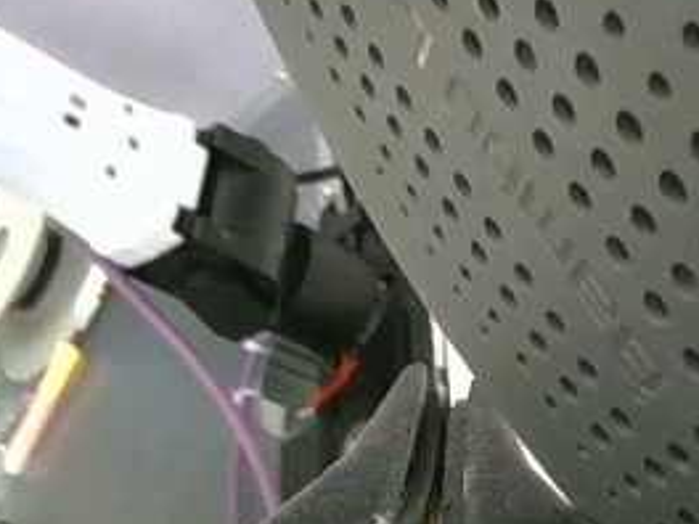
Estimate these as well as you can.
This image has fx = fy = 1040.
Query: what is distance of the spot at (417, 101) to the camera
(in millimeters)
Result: approx. 85 millimeters
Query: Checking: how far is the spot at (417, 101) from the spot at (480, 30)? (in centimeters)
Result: approx. 1.4 centimeters
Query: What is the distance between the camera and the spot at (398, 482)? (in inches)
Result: approx. 4.0 inches
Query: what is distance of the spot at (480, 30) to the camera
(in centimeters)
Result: approx. 7.2 centimeters
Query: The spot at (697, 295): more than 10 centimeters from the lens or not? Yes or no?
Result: no
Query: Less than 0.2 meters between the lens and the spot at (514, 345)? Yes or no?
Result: yes
